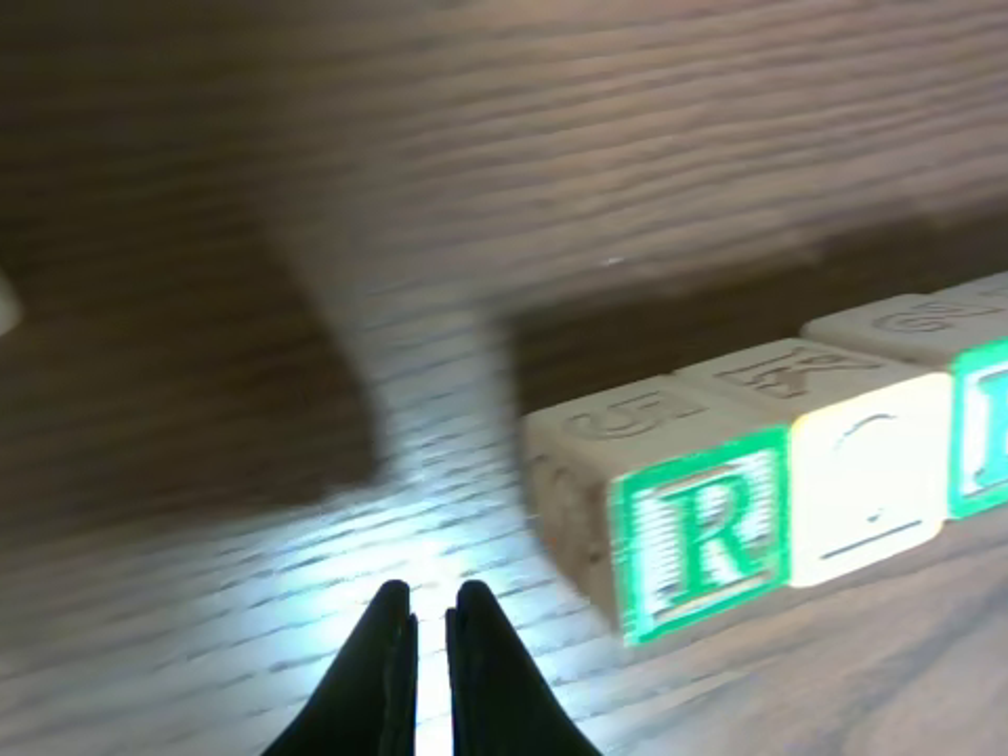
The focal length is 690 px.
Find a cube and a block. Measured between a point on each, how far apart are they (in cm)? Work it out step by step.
Cube: pixel (1006, 349), depth ~ 10.6 cm
Block: pixel (864, 402), depth ~ 10.0 cm
Difference across the image ~ 2.8 cm
Depth difference = 10.6 - 10.0 = 0.6 cm
Straight-line distance = sqrt(difference across the image**2 + depth difference**2) = sqrt(2.8**2 + 0.6**2) = 2.9 cm
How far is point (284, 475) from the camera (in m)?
0.108
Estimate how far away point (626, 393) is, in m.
0.118
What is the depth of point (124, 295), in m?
0.095
